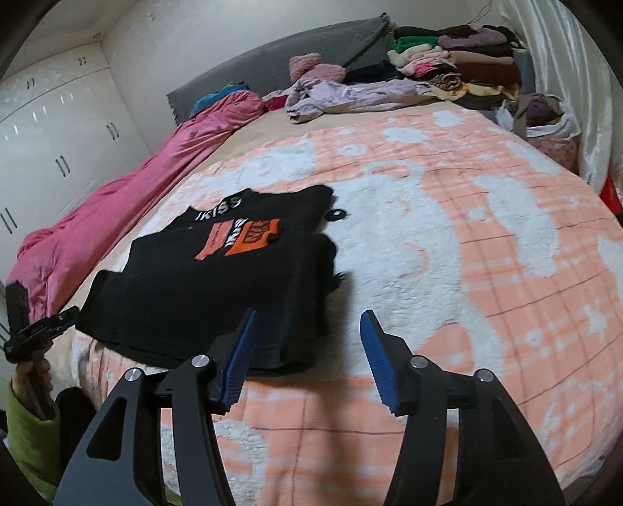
[request] From the camera, how far is the spot at pixel (472, 199)?
1) 13.2 centimeters
2) 7.6 centimeters
3) 4.4 centimeters
4) 22.9 centimeters
[reply] 4
[request] Which is further off, the spot at pixel (234, 171) or the spot at pixel (446, 403)?
1) the spot at pixel (446, 403)
2) the spot at pixel (234, 171)
[reply] 2
[request] Looking at this photo, what's the depth of the spot at pixel (137, 241)?
1) 10.8 centimeters
2) 20.3 centimeters
3) 38.2 centimeters
[reply] 3
[request] Who's farther from the camera here, the spot at pixel (315, 251) or the spot at pixel (284, 97)?
1) the spot at pixel (284, 97)
2) the spot at pixel (315, 251)
[reply] 1
